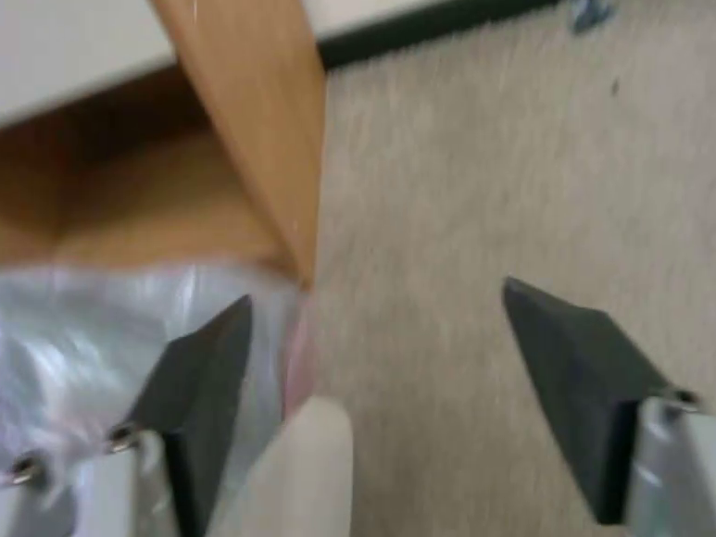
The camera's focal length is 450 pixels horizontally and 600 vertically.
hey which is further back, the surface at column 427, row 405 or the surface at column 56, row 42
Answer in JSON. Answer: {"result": "surface at column 427, row 405"}
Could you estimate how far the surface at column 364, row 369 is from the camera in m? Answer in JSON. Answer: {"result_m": 0.53}
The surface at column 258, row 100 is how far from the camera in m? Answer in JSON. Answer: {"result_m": 0.49}
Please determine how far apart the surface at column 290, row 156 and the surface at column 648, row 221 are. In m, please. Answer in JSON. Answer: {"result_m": 0.42}
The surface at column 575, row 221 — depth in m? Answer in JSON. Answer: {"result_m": 0.53}
